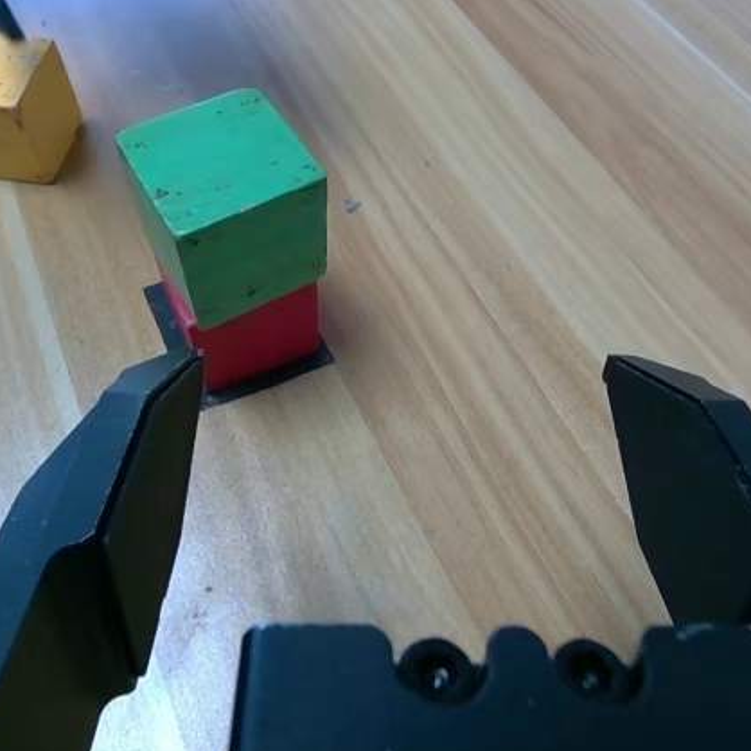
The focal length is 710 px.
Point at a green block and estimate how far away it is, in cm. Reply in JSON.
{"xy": [230, 189], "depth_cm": 16.7}
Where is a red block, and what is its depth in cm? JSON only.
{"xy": [273, 335], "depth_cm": 21.6}
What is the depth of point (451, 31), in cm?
33.2
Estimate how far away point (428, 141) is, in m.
0.292
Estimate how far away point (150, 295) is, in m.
0.248
